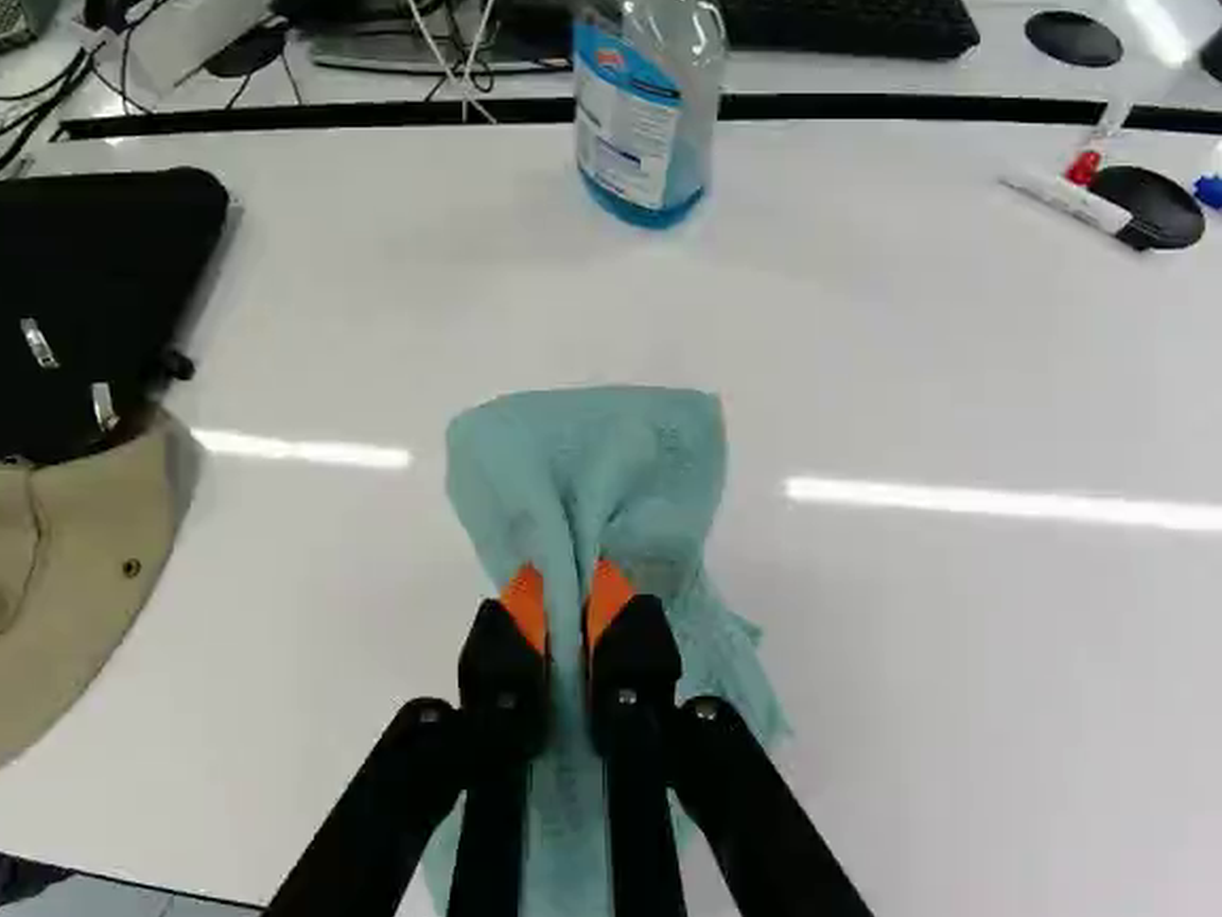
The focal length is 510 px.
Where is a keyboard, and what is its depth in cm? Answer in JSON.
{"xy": [830, 9], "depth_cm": 44.0}
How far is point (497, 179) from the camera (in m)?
0.43
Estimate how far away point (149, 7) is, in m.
0.46
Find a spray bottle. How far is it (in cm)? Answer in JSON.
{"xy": [648, 105], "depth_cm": 32.0}
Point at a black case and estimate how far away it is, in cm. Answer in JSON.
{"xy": [35, 285], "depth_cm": 35.3}
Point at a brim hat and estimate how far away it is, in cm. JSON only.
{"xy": [66, 582], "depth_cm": 32.4}
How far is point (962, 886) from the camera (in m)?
0.23
